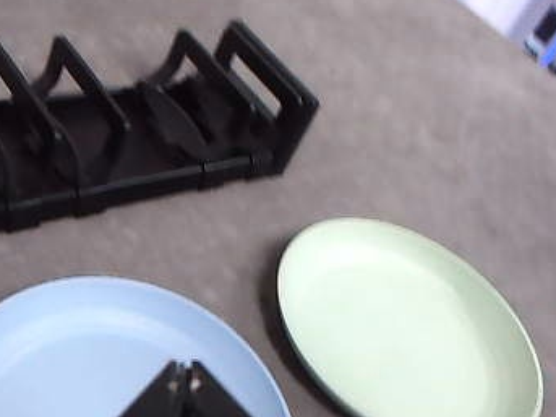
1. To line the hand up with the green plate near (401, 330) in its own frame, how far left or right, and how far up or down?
Right by 0.160m and down by 0.182m
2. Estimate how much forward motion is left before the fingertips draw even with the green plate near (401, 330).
0.370m
